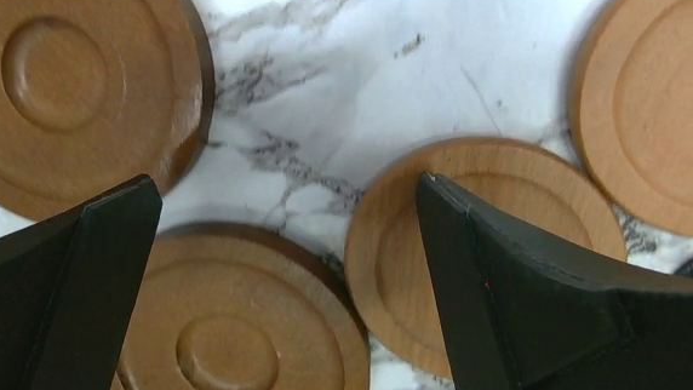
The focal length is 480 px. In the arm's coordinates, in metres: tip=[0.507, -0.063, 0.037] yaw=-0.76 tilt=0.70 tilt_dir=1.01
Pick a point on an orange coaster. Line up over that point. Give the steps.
Orange coaster: pixel (633, 85)
Where the gripper would land: (296, 169)
Error right in the image: about 0.102 m
Error up in the image: about 0.031 m
Image right, in the arm's axes = (cos(yaw), sin(yaw)) = (cos(-0.76), sin(-0.76)) = (0.725, -0.689)
Image up, in the arm's axes = (-sin(yaw), cos(yaw)) = (0.689, 0.725)
Move = error right * image right + error up * image up = 0.102 * (0.725, -0.689) + 0.031 * (0.689, 0.725) = (0.095, -0.048) m
Goal = tip + move = (0.507, -0.063) + (0.095, -0.048) = (0.602, -0.111) m
Length of the move = sqrt(0.095^2 + (-0.048)^2) = 0.106 m
Lined up to begin with (within 0.02 m)? 0.106 >= 0.02, so no
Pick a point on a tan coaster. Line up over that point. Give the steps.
Tan coaster: pixel (67, 70)
Where the gripper would land: (296, 169)
Error right in the image: about -0.079 m
Error up in the image: about 0.034 m
Image right, in the arm's axes = (cos(yaw), sin(yaw)) = (cos(-0.76), sin(-0.76)) = (0.725, -0.689)
Image up, in the arm's axes = (-sin(yaw), cos(yaw)) = (0.689, 0.725)
Move = error right * image right + error up * image up = -0.079 * (0.725, -0.689) + 0.034 * (0.689, 0.725) = (-0.034, 0.079) m
Goal = tip + move = (0.507, -0.063) + (-0.034, 0.079) = (0.473, 0.016) m
Length of the move = sqrt((-0.034)^2 + 0.079^2) = 0.086 m
Lined up to begin with (within 0.02 m)? 0.086 >= 0.02, so no
